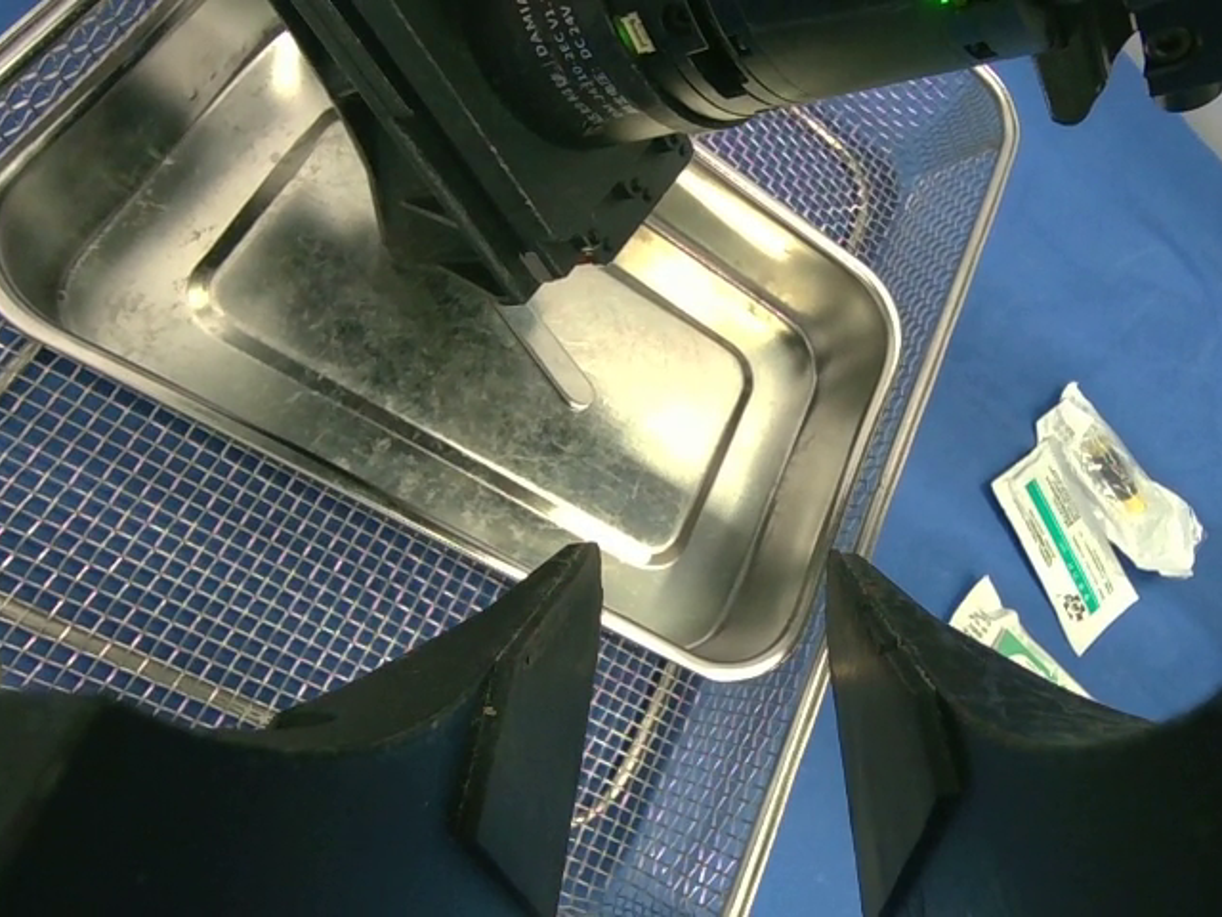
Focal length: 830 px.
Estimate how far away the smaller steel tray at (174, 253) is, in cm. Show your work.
True size ≈ 23.6 cm
Edges: (73, 98), (849, 489)
Apparent size = sqrt((849 - 73)^2 + (489 - 98)^2) = 869 px
Distance from the camera = focal length * true size / apparent size = 830 * 23.6 / 869 = 22.5 cm
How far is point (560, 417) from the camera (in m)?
0.283
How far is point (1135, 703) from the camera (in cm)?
39.5
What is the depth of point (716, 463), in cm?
30.8
